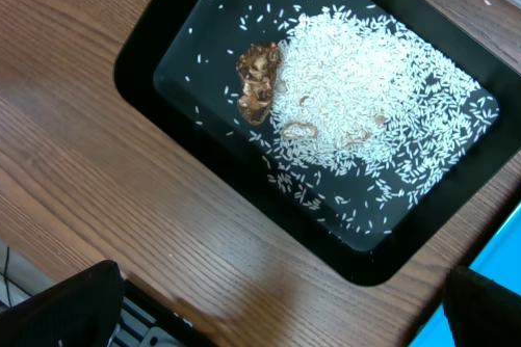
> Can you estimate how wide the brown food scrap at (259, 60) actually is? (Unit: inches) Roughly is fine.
About 1in.
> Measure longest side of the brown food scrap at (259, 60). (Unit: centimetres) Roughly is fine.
About 6cm.
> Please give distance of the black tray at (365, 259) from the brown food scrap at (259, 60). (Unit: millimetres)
About 184mm.
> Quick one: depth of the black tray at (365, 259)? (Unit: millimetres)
About 287mm.
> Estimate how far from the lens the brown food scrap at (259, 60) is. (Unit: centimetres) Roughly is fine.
About 25cm.
